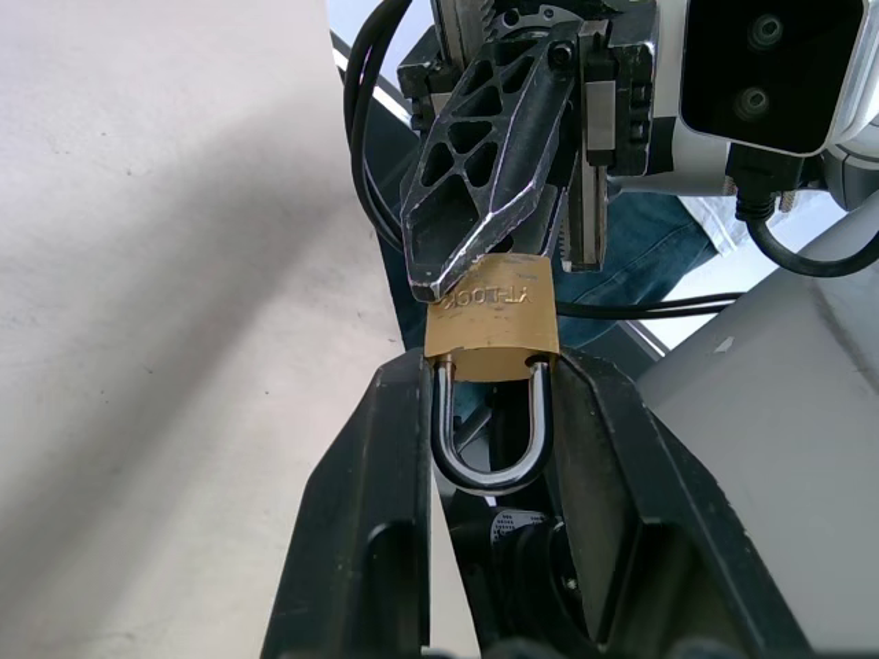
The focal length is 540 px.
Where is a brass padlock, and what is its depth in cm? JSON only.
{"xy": [491, 320], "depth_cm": 9.7}
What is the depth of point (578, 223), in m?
0.162
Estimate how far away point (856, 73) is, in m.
0.117
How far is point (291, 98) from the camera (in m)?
0.385
